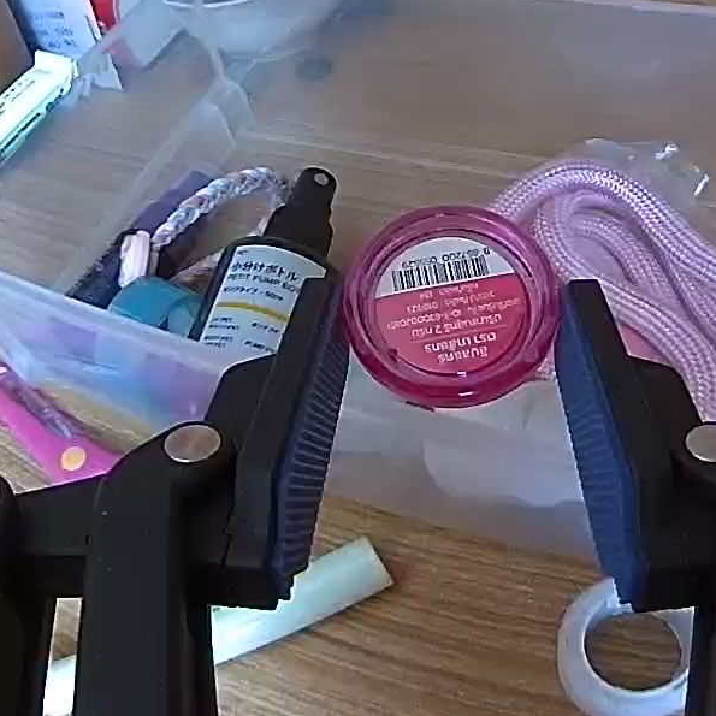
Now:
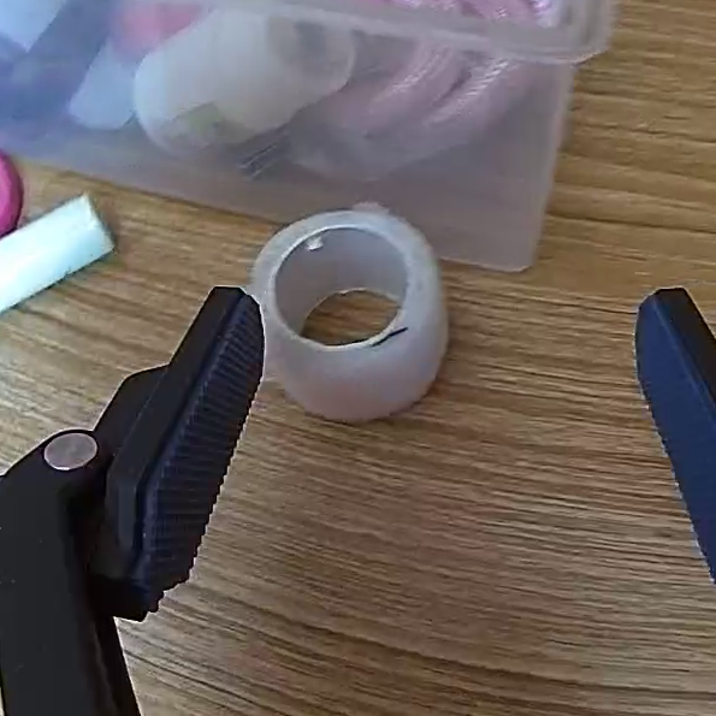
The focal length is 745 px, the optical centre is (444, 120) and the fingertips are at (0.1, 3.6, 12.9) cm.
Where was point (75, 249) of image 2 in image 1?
[359, 582]
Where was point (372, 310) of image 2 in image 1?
[658, 657]
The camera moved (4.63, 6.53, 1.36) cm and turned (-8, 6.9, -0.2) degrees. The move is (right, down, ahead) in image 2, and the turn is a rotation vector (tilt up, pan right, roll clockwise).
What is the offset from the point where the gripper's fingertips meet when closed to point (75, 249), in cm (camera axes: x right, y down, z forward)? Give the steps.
In image 1: (359, 582)
Lens distortion: too large to triangulate
Depth by eye ≈ 16.0 cm
Right of the camera ≈ -8.8 cm
Down from the camera ≈ 3.1 cm
From the fingertips = (right, down, depth) - fingertips = (-8.8, 3.1, 16.0) - (0.1, 3.6, 12.9) = (-8.9, -0.5, 3.1) cm
If I closed now, would that point be between the fingertips? no
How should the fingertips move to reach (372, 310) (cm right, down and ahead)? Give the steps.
In image 1: (658, 657)
Lens distortion: too large to triangulate
Depth by eye ≈ 16.1 cm
Right of the camera = (x - centre x) × depth / focal length = (372 - 444) × 16.1 / 745 = -1.6 cm
Down from the camera = (y - centre y) × depth / focal length = (310 - 120) × 16.1 / 745 = 4.1 cm
From the fingertips = (right, down, depth) - fingertips = (-1.6, 4.1, 16.1) - (0.1, 3.6, 12.9) = (-1.7, 0.5, 3.2) cm
If I closed now, would that point be between the fingertips? no
